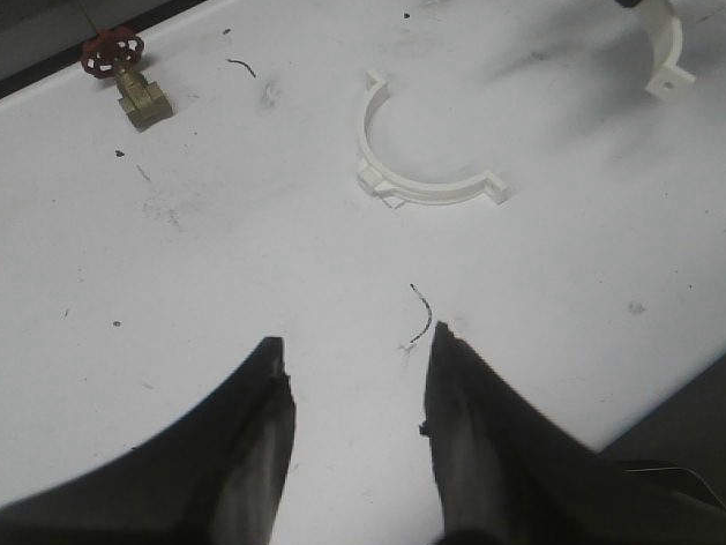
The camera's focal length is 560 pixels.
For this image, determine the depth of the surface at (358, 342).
It's roughly 0.379 m from the lens.
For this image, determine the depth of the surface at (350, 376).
It's roughly 0.370 m from the lens.
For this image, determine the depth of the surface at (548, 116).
It's roughly 0.442 m from the lens.
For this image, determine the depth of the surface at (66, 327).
It's roughly 0.394 m from the lens.
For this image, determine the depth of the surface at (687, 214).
It's roughly 0.403 m from the lens.
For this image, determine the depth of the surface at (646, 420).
It's roughly 0.353 m from the lens.
